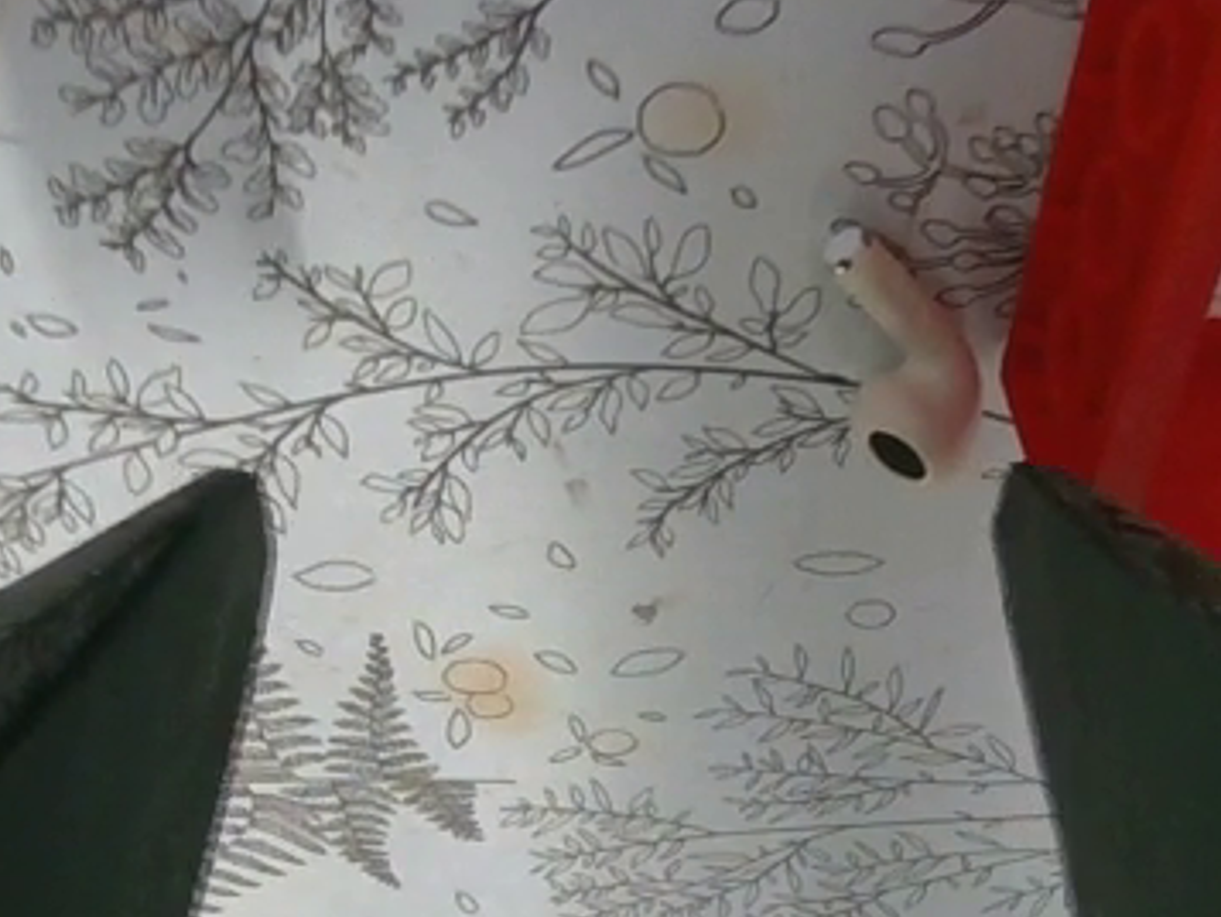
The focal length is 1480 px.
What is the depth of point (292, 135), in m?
0.157
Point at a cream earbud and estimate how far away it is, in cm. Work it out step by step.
Position in the image: (911, 419)
Endpoints: (893, 250), (927, 480)
Apparent size = √((927 − 893)² + (480 − 250)²) = 232 px
Actual size ≈ 2.6 cm
Distance = focal length × actual size ÷ apparent size = 1480 × 2.6 ÷ 232 = 16.6 cm
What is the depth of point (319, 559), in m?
0.196
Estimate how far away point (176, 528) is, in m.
0.123
